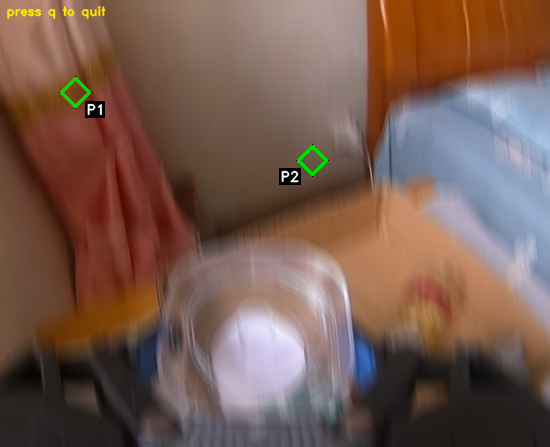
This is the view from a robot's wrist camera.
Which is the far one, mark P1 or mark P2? mark P2
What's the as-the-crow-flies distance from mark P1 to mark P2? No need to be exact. 851 mm
